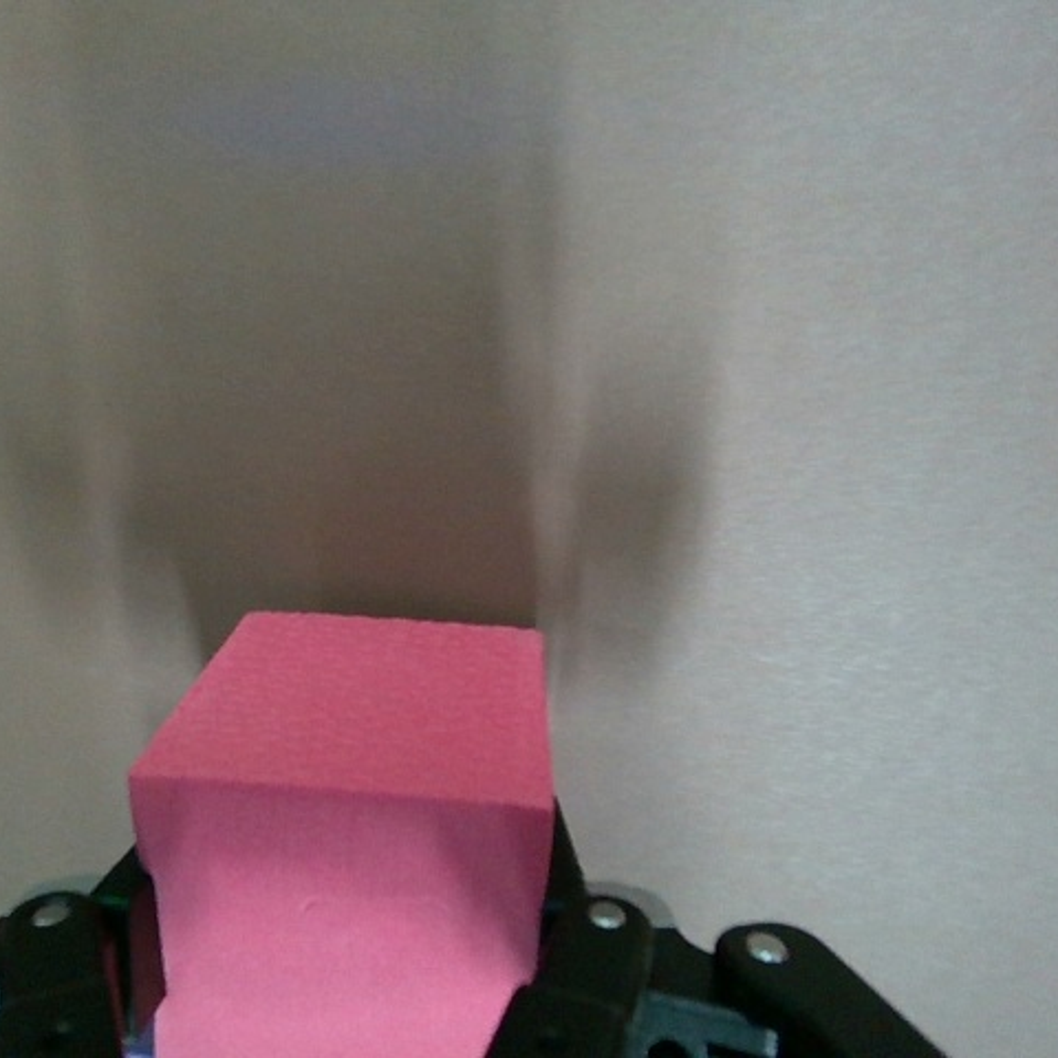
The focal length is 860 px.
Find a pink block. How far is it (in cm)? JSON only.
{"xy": [347, 787], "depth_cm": 11.5}
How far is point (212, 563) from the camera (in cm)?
18.3
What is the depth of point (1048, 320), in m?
0.137
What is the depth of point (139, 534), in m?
0.185
